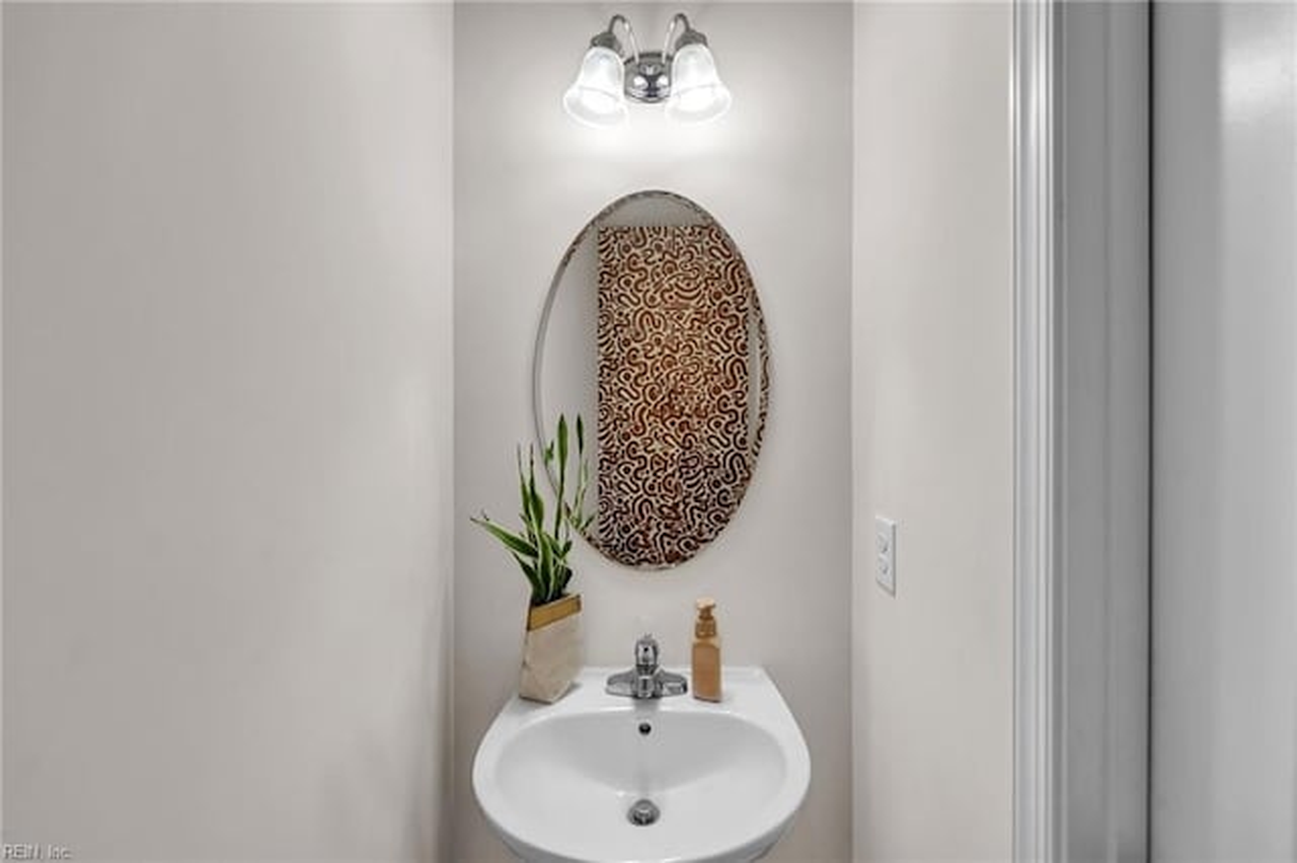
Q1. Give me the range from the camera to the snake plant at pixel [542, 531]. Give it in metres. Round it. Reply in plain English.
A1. In this image, the depth of the snake plant at pixel [542, 531] is roughly 1.5 meters.

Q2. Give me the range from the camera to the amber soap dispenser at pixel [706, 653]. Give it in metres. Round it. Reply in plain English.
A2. In this image, the depth of the amber soap dispenser at pixel [706, 653] is roughly 1.5 meters.

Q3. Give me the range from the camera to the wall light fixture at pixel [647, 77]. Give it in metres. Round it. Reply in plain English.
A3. In this image, the depth of the wall light fixture at pixel [647, 77] is roughly 1.6 meters.

